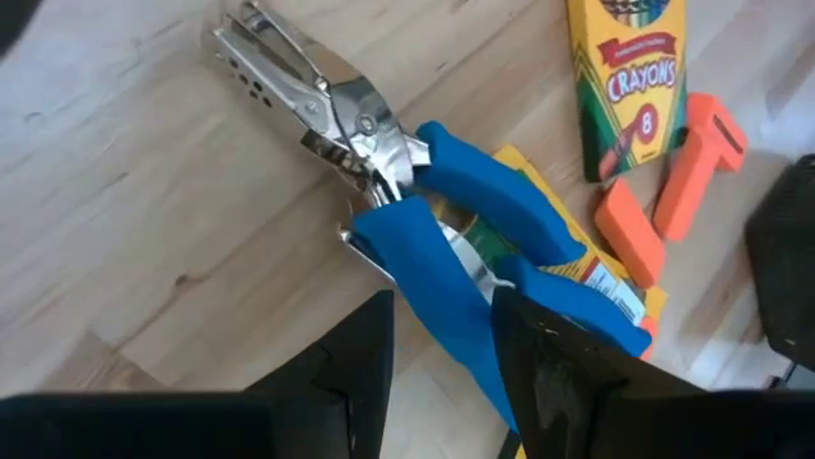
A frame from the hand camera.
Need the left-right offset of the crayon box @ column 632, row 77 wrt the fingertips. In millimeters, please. right by 87 millimeters
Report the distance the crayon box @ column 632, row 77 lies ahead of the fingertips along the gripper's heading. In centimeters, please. approximately 10 centimeters
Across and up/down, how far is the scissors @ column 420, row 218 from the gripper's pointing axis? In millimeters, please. left by 7 millimeters, up by 21 millimeters
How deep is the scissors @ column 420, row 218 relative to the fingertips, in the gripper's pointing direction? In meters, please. approximately 0.01 meters
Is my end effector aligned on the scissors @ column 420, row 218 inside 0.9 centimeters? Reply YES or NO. NO
